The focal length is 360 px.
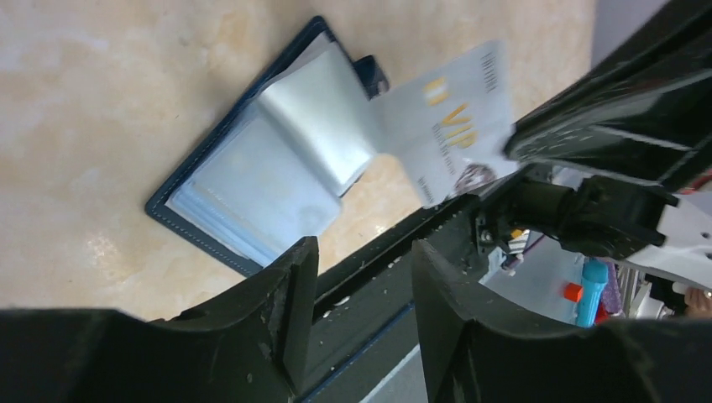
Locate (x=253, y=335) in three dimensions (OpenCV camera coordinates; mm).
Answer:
(-19, 23, 63)

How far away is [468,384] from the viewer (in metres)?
0.062

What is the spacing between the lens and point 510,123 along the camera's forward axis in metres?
0.163

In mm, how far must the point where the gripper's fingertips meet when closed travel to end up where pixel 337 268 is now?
154

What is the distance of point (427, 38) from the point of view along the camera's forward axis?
0.303 meters

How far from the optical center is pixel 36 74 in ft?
0.494

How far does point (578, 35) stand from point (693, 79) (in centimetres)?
45.1

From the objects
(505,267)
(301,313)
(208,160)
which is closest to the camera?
(301,313)

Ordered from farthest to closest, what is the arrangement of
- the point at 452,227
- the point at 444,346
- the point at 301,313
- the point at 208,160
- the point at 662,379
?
the point at 452,227 → the point at 208,160 → the point at 301,313 → the point at 444,346 → the point at 662,379

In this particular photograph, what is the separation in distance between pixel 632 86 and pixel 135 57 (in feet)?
0.732

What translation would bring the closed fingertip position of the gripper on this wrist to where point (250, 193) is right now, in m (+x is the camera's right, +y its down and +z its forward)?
(-0.066, -0.024, 0.066)

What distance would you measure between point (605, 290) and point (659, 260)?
53.0 cm

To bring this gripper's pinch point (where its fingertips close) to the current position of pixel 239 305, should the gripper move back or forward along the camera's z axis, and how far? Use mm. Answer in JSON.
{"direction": "back", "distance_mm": 70}

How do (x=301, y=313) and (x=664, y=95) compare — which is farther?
(x=664, y=95)

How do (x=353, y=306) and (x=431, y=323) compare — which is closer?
(x=431, y=323)

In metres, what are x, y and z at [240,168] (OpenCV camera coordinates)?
(-0.069, -0.019, 0.206)

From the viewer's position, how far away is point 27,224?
0.523ft

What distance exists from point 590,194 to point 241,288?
0.400m

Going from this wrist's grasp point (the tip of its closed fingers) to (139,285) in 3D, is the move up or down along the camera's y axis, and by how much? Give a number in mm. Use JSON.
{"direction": "down", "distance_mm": 27}

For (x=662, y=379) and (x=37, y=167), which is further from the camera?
(x=37, y=167)

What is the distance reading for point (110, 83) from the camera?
16.8 cm

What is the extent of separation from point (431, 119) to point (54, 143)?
16.6cm

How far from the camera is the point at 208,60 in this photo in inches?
7.64

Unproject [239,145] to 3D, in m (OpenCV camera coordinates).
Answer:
(-0.068, -0.031, 0.202)

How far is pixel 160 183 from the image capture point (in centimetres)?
19.2

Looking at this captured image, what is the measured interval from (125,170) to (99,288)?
0.204 feet

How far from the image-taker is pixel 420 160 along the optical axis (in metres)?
0.169
